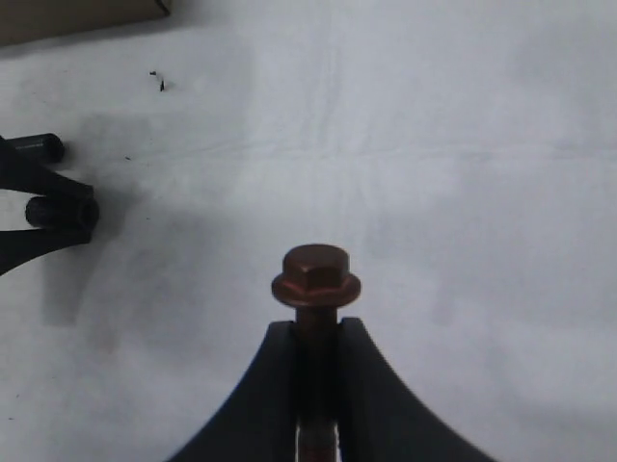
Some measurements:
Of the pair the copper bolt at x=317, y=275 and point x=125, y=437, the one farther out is point x=125, y=437.
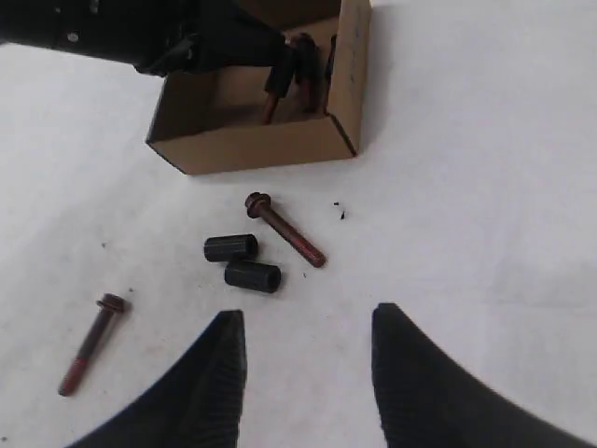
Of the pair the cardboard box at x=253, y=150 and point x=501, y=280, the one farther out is the cardboard box at x=253, y=150.
